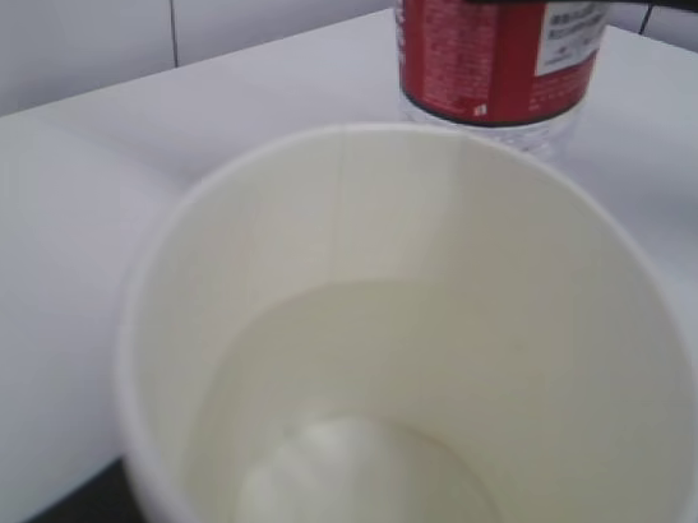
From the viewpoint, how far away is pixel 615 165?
0.362m

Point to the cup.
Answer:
(403, 342)

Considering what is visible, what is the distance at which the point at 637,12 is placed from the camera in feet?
1.908

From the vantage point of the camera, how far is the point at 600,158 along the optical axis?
36.8cm

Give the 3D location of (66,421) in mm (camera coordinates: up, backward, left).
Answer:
(-46, -187, 81)

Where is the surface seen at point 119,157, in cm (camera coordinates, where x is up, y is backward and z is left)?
(5.0, -30.6, 11.1)

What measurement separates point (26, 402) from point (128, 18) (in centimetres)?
26.2

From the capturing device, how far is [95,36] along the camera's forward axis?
0.361m

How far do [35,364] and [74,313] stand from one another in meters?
0.024

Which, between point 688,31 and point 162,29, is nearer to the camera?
point 162,29

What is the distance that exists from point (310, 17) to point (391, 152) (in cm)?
43.2

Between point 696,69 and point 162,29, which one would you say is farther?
point 696,69

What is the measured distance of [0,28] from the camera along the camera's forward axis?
319 millimetres

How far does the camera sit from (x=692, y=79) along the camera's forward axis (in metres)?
0.505

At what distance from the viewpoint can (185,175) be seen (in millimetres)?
299

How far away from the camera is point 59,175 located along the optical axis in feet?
0.943

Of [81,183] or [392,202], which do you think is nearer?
[392,202]

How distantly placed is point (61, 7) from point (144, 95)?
5.9 centimetres
